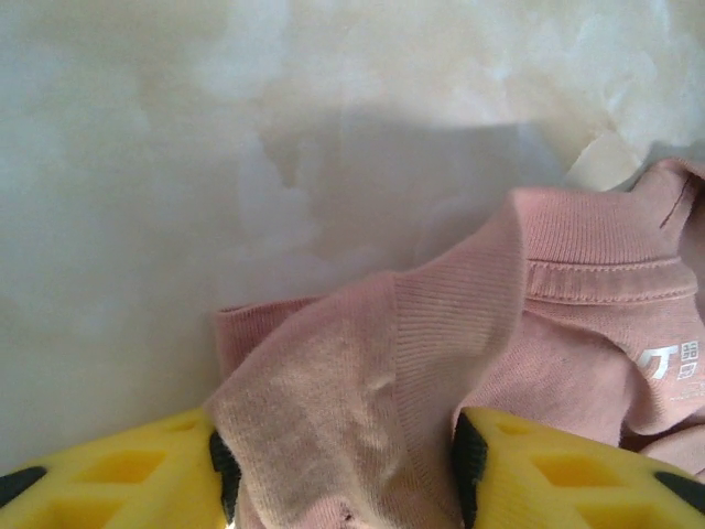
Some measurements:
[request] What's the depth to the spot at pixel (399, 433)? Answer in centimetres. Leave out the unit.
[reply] 7.8
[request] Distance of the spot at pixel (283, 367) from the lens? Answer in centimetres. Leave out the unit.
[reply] 7.4
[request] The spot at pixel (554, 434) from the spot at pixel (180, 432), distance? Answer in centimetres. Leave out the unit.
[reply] 6.6
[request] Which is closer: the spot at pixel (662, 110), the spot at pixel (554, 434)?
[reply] spot at pixel (554, 434)
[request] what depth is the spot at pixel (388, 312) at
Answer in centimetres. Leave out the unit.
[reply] 8.1
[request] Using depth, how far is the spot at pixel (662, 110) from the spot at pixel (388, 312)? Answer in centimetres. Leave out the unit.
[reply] 15.5
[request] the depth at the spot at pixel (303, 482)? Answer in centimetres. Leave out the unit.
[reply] 7.5
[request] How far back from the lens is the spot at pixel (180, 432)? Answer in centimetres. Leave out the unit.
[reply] 7.6
